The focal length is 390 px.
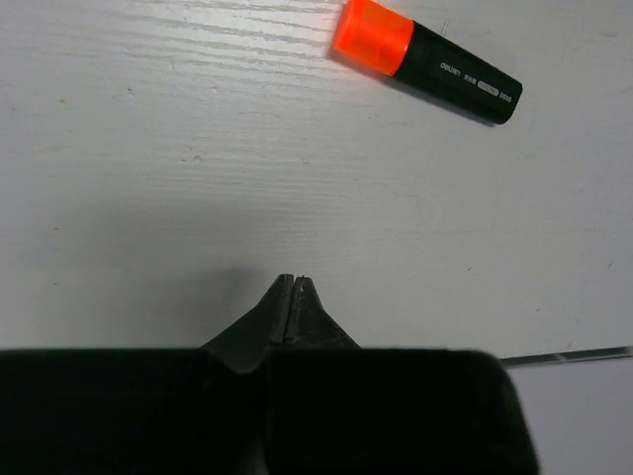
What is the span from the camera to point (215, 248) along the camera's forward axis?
20.7 cm

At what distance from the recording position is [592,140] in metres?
0.235

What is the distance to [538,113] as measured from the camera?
0.729 feet

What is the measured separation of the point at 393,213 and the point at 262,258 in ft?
0.256

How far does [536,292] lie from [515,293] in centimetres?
1.7

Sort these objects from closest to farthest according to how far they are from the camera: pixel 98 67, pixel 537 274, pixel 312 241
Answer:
1. pixel 98 67
2. pixel 312 241
3. pixel 537 274

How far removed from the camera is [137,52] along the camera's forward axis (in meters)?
0.174

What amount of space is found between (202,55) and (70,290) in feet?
0.440

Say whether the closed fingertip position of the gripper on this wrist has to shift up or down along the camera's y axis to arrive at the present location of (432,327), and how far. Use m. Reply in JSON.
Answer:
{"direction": "down", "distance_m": 0.039}

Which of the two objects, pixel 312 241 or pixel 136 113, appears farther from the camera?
pixel 312 241

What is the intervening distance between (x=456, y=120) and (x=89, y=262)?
0.684 feet

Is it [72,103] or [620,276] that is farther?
[620,276]

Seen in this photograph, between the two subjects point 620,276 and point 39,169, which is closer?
point 39,169

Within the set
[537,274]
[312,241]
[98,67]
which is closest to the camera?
[98,67]

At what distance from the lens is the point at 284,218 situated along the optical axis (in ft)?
0.687

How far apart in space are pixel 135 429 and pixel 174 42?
18.6 cm

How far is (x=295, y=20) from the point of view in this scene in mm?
183

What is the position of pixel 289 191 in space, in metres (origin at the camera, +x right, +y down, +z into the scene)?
(-0.010, -0.026, 0.206)

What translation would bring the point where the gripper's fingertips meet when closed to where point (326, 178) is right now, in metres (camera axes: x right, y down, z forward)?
(0.015, -0.050, 0.059)

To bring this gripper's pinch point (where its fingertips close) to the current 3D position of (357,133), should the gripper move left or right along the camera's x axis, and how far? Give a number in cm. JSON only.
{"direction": "right", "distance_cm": 3.1}

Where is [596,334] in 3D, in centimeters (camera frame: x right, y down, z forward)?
(21.2, 6.9, 28.3)

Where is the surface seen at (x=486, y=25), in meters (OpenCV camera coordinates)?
(0.093, -0.113, 0.202)

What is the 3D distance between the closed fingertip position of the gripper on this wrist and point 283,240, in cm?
6.6

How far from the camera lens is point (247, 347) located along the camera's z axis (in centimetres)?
7.9

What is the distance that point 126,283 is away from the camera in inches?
7.96

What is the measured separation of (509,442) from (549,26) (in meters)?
0.251

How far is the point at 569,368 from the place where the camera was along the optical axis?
28.3 cm
